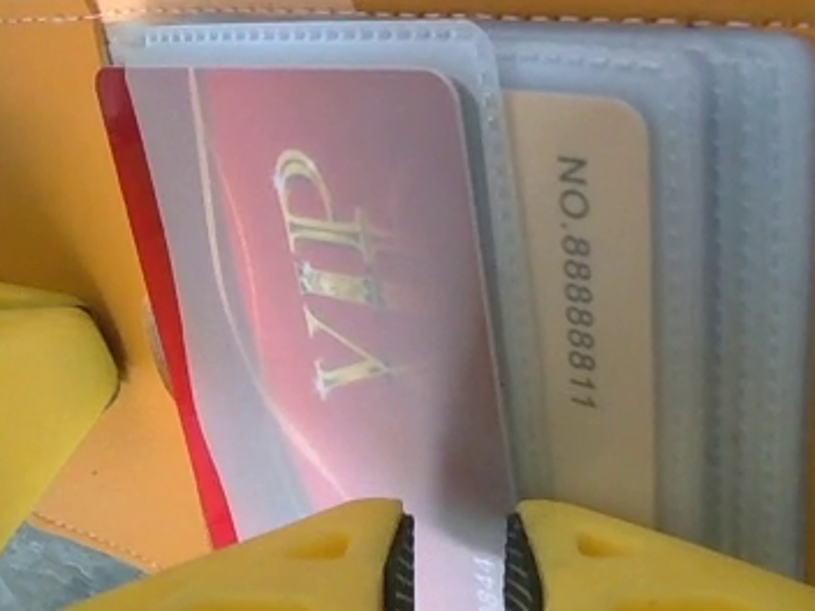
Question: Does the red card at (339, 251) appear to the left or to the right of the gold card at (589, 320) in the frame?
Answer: Left

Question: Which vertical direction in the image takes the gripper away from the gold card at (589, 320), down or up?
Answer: Down

